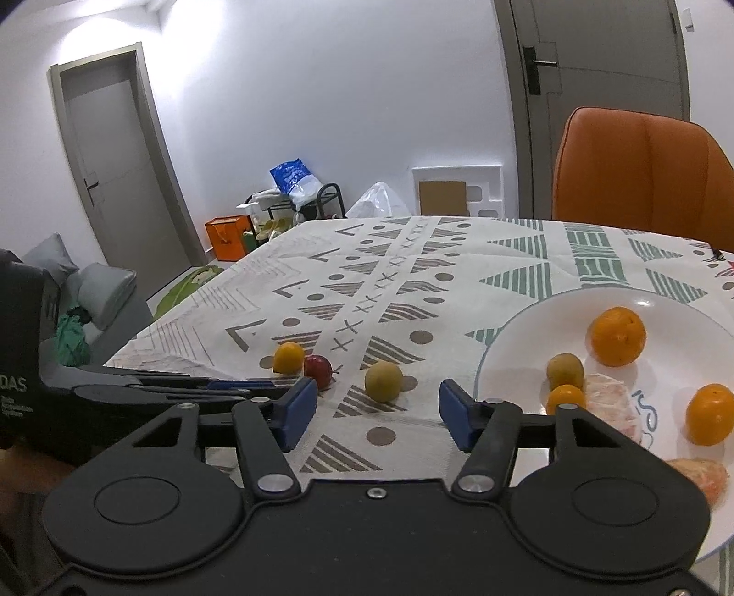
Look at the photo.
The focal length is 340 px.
**Question:** If the robot clears objects from right to left in the image, which does it pick first, the yellow-green fruit at pixel (383, 379) or the orange at pixel (618, 332)?
**Answer:** the orange

**Question:** Does nudging the orange at pixel (618, 332) on its right side, as the camera sees it, move it closer or farther, relative to the yellow-green fruit at pixel (383, 379)?
**Answer:** closer

